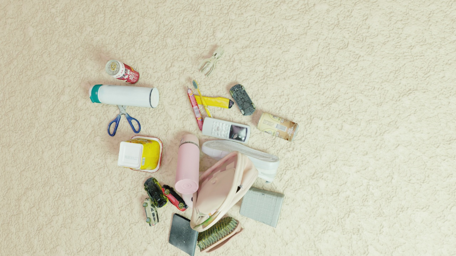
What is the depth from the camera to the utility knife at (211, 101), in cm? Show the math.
Opposite edges: (195, 98), (233, 103)
True size parallel to the image plane ≈ 12.4 cm
Size in pixels = √((233 − 195)² + (103 − 98)²) = 38 px
Focal length ≈ 330 px
Depth = focal length × true size ÷ size in pixels = 330 × 12.4 ÷ 38 = 107.7 cm
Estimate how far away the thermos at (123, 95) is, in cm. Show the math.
Opposite edges: (89, 93), (159, 98)
True size parallel to the image plane ≈ 22.9 cm
Size in pixels = √((159 − 89)² + (98 − 93)²) = 70 px
Depth = focal length × true size ÷ size in pixels = 330 × 22.9 ÷ 70 = 108.0 cm
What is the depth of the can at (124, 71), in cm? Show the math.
Opposite edges: (105, 65), (139, 78)
True size parallel to the image plane ≈ 11.4 cm
Size in pixels = √((139 − 105)² + (78 − 65)²) = 36 px
Depth = focal length × true size ÷ size in pixels = 330 × 11.4 ÷ 36 = 104.5 cm
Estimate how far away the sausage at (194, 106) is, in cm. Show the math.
Opposite edges: (188, 87), (202, 130)
True size parallel to the image plane ≈ 14.3 cm
Size in pixels = √((202 − 188)² + (130 − 87)²) = 45 px
Depth = focal length × true size ÷ size in pixels = 330 × 14.3 ÷ 45 = 104.9 cm
